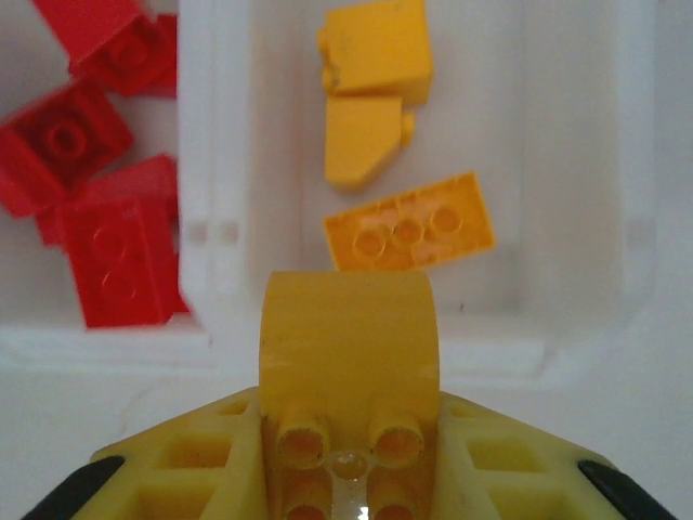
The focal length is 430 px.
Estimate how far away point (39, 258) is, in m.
0.194
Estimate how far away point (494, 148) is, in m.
0.186
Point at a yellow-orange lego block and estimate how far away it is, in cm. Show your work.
Position in the image: (431, 224)
Edges: (331, 255), (486, 208)
Span in the image = √((486 - 331)² + (255 - 208)²) = 162 px
Actual span ≈ 6.3 cm
Depth = focal length · actual span / span in the image = 430 · 6.3 / 162 = 16.7 cm
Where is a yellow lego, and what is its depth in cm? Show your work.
Position in the image: (366, 129)
Edges: (326, 143), (408, 143)
Span in the image = 408 - 326 = 82 px
Actual span ≈ 3.4 cm
Depth = focal length · actual span / span in the image = 430 · 3.4 / 82 = 17.8 cm
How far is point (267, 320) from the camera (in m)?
0.079
